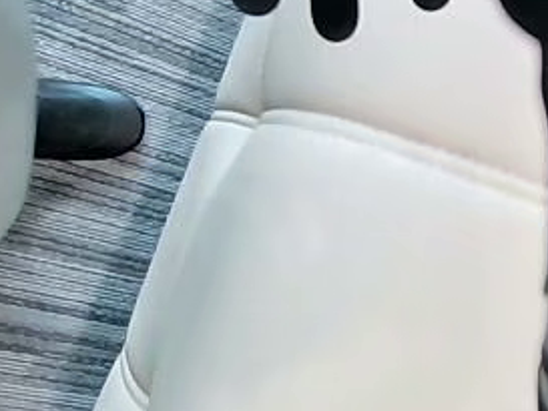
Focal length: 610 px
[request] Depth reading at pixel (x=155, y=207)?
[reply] 24.5 inches
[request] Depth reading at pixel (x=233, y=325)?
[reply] 11.9 inches
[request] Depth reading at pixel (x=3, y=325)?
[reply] 23.8 inches
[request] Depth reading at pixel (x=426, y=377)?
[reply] 10.1 inches
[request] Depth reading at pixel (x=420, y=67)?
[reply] 10.4 inches
